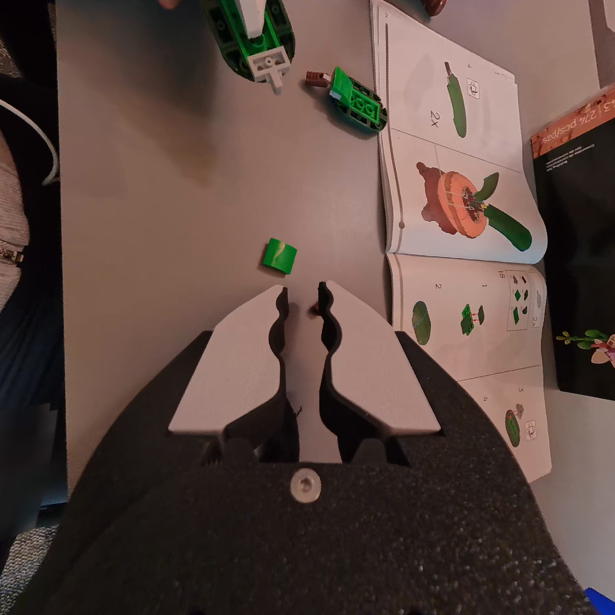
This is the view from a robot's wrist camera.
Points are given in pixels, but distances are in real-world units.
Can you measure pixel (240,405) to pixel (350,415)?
29 mm
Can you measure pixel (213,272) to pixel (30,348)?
150 mm
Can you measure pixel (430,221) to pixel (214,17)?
165 mm
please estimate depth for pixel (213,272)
139 mm
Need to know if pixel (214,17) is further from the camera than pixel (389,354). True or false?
True
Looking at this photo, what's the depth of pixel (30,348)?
175 mm
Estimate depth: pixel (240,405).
68 mm
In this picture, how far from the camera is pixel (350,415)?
67 mm
